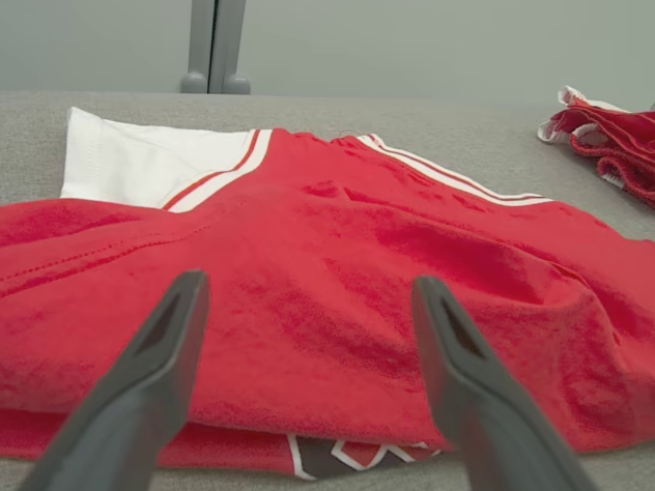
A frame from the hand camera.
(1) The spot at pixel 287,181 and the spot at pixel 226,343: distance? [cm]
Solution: ~13.6cm.
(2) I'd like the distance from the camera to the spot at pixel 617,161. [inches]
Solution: ~17.2in.
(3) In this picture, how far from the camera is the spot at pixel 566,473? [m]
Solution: ~0.065m.
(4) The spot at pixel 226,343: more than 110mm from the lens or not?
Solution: Yes.
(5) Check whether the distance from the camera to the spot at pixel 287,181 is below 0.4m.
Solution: Yes.
